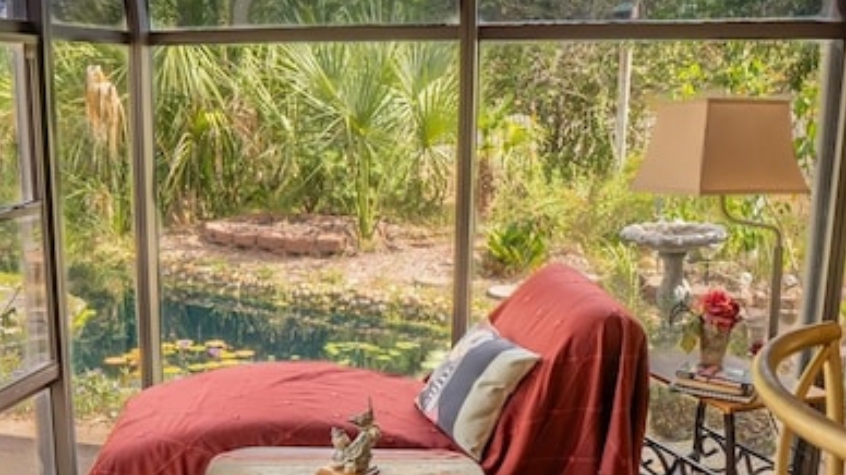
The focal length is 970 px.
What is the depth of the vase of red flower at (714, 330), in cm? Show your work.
Opposite edges: (720, 288), (713, 373)
True size ~ 27.7 cm
Size in the image = sqrt((720 - 713)**2 + (373 - 288)**2) = 85 px
Distance from the camera = focal length * true size / size in the image = 970 * 27.7 / 85 = 316.1 cm
